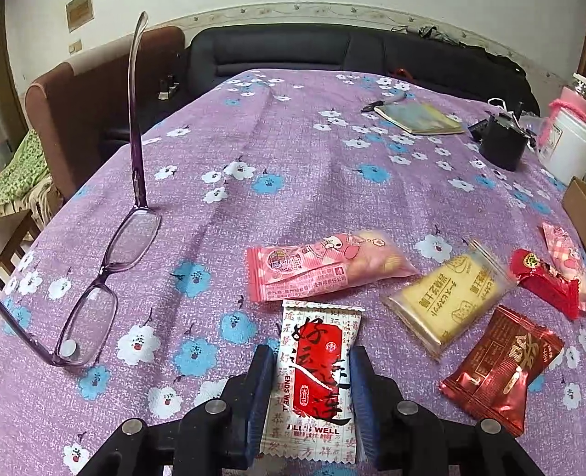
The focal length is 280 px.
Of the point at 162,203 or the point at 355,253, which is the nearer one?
the point at 355,253

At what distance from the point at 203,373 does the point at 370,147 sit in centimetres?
24.9

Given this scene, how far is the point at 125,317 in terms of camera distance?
13.5 cm

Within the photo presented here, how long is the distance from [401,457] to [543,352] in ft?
0.361

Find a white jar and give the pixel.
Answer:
(568,146)

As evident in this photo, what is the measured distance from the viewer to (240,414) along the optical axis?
0.234 ft

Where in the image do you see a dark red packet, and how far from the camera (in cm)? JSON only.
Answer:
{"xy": [502, 371], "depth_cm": 9.4}

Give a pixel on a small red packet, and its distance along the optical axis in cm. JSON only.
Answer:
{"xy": [545, 284], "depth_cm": 13.5}

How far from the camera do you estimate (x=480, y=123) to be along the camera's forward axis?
0.300 meters

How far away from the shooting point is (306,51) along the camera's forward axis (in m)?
1.139

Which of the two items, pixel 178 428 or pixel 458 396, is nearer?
pixel 178 428

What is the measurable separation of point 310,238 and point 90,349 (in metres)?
0.148

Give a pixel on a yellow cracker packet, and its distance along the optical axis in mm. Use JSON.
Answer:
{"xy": [449, 298], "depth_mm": 133}

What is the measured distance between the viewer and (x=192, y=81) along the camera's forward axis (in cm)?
125.9

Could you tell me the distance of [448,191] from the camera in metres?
0.215

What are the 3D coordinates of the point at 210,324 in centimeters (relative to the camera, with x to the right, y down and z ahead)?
(-4.3, 4.3, 13.5)

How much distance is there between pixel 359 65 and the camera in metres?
1.105

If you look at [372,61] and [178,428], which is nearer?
[178,428]

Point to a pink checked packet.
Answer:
(566, 257)

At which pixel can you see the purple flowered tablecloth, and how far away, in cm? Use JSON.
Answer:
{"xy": [267, 183], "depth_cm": 21.6}

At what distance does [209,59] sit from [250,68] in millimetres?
239

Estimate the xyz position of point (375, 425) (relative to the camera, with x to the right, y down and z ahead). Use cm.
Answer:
(2.3, 5.3, 6.5)

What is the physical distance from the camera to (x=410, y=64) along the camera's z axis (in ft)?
3.502
